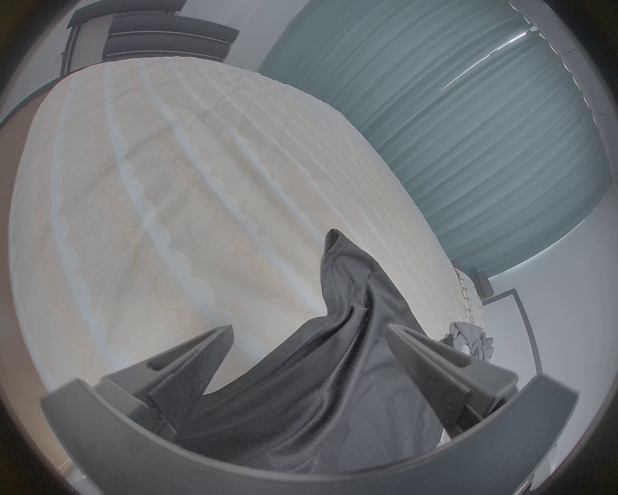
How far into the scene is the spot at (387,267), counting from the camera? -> Approx. 302 millimetres.
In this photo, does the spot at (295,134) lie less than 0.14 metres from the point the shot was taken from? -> No.
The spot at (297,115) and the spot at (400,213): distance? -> Approx. 480 millimetres.
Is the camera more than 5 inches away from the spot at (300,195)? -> Yes.
